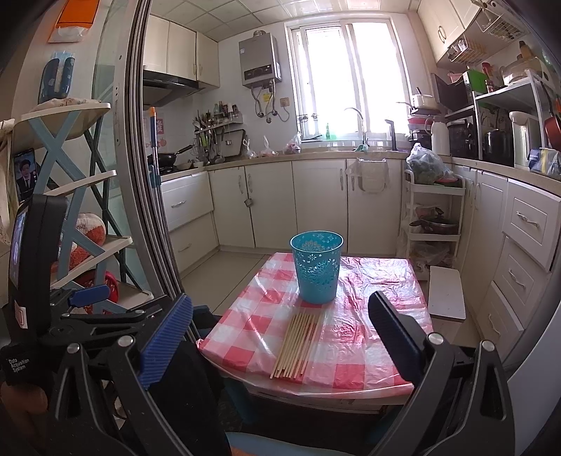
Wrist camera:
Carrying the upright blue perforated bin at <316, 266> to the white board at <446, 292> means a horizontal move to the right in the frame.
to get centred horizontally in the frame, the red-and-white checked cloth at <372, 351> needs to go left.
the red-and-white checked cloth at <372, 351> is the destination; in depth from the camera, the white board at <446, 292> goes closer
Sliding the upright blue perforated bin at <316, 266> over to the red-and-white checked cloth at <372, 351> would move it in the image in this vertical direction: down.
